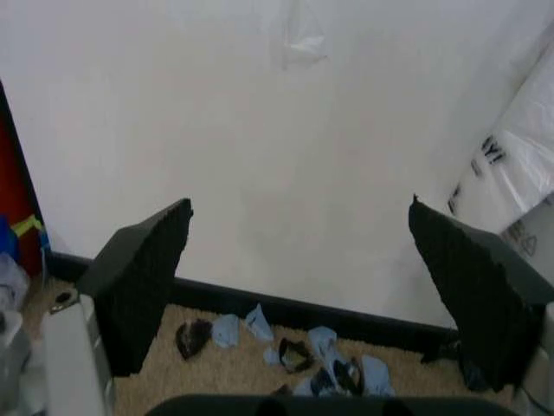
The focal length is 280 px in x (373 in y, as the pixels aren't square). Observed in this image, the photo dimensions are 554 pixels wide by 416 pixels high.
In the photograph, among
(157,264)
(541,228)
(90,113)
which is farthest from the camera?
(90,113)

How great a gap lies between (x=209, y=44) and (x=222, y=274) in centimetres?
29.1

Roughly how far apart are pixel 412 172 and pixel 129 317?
411 millimetres

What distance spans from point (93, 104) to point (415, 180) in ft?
1.59

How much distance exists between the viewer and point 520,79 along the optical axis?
1.133 ft

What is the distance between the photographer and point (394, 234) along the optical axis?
449mm

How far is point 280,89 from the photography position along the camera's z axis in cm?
38.3

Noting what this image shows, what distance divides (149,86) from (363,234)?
36.5cm

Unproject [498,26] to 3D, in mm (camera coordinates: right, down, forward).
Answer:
(263, -163, 332)

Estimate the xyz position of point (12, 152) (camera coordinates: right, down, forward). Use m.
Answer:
(-0.448, -0.072, 0.467)

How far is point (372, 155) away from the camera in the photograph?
40.5 centimetres

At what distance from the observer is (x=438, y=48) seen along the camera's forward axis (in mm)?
347

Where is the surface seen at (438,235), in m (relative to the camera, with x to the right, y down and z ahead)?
(0.059, 0.007, 0.102)

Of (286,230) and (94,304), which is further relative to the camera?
(286,230)

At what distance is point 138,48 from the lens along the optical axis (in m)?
0.38

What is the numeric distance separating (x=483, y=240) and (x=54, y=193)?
0.60m

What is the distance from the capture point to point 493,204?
0.34 metres

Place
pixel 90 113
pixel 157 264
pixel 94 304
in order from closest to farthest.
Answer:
1. pixel 94 304
2. pixel 157 264
3. pixel 90 113

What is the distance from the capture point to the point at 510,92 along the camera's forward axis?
354 millimetres

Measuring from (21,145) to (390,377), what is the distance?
0.69 metres

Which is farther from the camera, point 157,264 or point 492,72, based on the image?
point 492,72

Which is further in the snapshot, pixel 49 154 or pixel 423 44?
pixel 49 154

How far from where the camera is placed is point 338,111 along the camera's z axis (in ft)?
1.27
